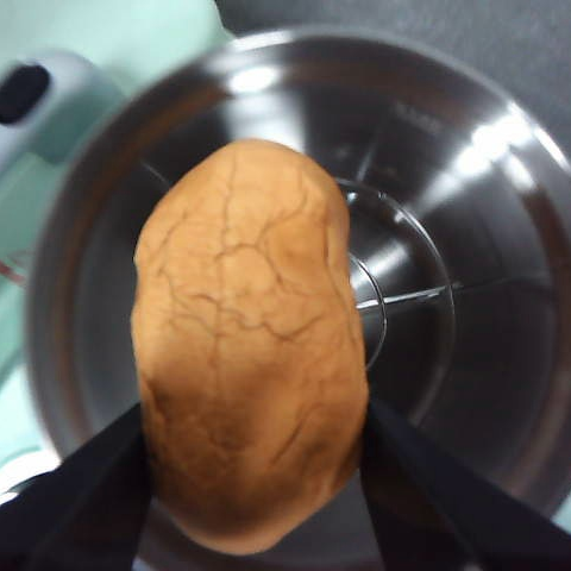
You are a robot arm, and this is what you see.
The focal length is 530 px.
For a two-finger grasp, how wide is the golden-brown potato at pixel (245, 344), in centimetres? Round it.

5 centimetres

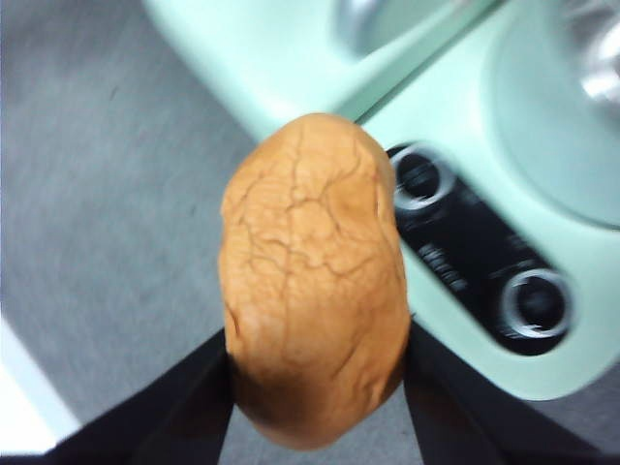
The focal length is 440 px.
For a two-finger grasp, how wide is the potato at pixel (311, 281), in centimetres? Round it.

4 centimetres

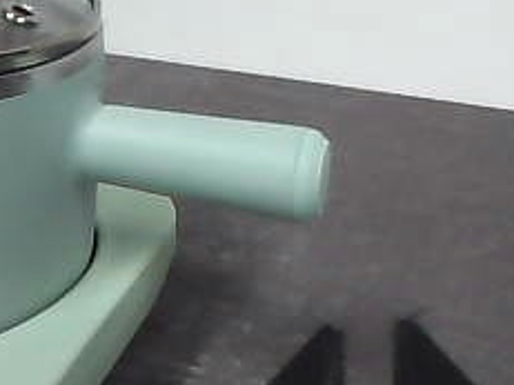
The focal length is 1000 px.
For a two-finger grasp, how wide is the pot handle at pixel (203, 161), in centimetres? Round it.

3 centimetres

